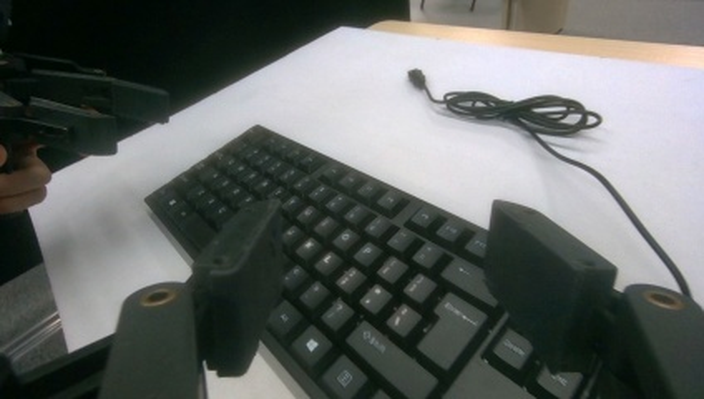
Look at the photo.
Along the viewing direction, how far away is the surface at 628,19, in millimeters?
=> Looks like 1733mm.
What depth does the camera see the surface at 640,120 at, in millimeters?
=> Close to 277mm.
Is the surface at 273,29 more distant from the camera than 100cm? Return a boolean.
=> false
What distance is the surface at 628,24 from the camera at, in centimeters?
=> It's 173.5cm away.
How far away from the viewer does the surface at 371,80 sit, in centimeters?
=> 43.2cm.
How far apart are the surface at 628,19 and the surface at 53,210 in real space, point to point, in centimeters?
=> That's roughly 231.3cm.
